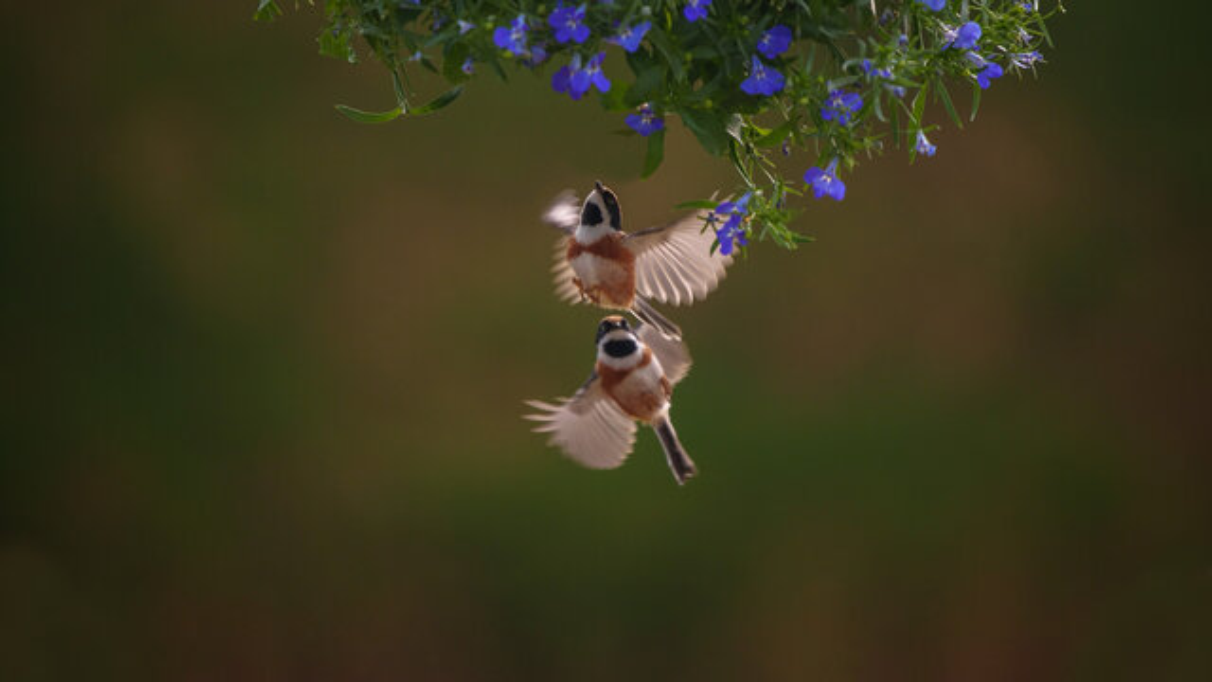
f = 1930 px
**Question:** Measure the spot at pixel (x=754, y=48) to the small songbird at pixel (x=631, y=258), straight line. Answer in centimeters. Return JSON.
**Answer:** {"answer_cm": 13}

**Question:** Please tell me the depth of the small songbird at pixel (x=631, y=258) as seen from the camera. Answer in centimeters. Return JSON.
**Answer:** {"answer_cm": 93}

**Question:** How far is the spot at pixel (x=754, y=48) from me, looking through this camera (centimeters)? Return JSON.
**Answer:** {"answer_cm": 86}

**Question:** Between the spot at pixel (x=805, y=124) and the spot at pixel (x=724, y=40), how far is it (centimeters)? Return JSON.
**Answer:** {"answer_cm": 7}

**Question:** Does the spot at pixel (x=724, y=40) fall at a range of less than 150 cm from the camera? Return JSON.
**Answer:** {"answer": true}

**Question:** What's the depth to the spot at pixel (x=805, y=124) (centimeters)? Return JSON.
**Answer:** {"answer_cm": 90}

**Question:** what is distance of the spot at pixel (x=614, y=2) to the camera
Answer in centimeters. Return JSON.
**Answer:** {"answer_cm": 83}

